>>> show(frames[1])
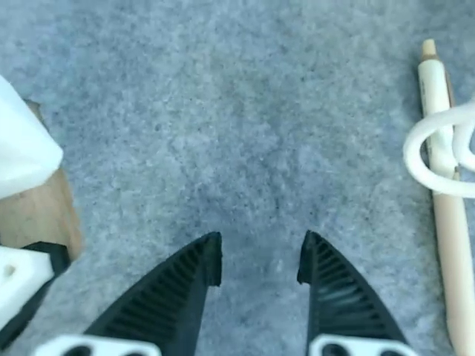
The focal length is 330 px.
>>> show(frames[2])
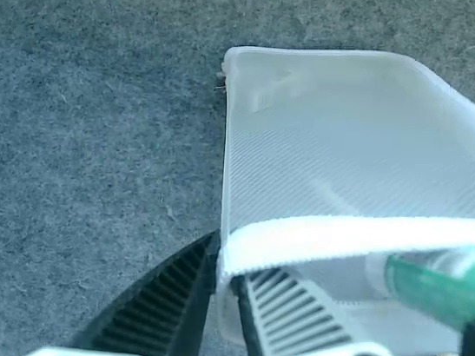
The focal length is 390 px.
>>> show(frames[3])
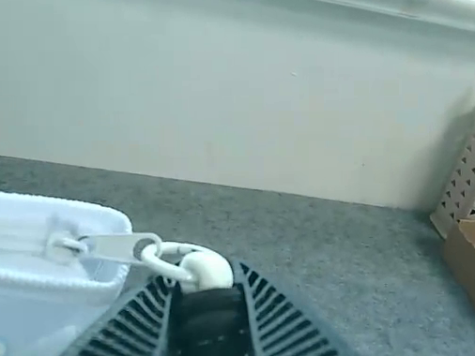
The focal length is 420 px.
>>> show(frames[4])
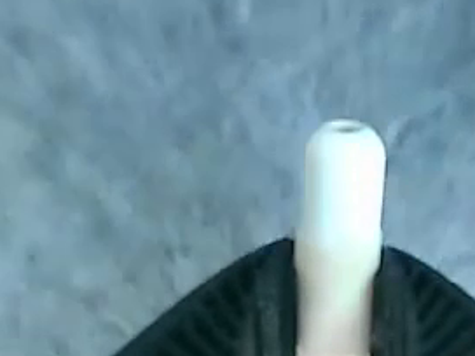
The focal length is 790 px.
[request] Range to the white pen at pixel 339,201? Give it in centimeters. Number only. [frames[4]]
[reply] 12
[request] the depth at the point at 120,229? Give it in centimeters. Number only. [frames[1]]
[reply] 14
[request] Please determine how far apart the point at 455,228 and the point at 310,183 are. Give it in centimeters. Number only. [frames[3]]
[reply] 18
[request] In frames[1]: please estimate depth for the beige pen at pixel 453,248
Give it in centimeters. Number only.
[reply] 14
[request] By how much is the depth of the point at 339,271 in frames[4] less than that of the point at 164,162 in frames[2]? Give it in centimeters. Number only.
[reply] 16
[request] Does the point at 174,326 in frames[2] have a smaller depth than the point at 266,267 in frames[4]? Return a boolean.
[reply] true
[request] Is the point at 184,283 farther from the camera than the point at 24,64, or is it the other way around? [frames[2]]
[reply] point at 24,64
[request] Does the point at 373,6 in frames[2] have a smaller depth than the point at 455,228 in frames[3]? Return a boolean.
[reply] true
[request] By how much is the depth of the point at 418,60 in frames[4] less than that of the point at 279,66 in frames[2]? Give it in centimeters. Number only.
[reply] 14
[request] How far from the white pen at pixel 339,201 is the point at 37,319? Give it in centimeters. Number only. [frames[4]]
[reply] 7
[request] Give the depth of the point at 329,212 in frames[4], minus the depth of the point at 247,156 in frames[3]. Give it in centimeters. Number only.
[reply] -42
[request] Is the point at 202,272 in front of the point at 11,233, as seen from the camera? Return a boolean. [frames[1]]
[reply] true
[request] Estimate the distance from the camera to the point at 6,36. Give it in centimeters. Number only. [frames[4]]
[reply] 14
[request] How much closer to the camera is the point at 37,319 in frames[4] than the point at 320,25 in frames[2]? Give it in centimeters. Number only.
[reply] 13
